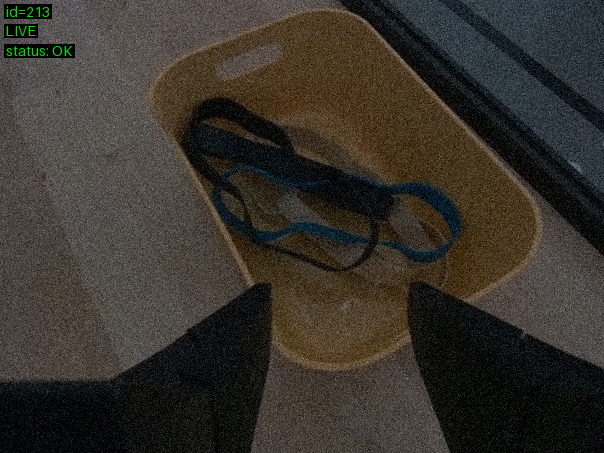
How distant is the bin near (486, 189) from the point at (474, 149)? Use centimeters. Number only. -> 2.3
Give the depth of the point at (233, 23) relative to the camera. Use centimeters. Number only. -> 37.3
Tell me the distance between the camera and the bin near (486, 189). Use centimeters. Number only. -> 21.9
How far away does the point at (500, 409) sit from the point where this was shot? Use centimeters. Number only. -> 6.6
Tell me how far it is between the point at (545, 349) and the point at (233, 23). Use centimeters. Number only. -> 38.2
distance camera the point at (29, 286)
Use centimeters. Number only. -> 26.0
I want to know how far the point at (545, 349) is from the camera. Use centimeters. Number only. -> 6.9
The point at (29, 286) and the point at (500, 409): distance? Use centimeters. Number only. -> 28.4
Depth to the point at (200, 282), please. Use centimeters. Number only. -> 26.1
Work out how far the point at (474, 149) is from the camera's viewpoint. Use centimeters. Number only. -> 21.5
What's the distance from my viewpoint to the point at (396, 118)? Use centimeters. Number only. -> 26.3
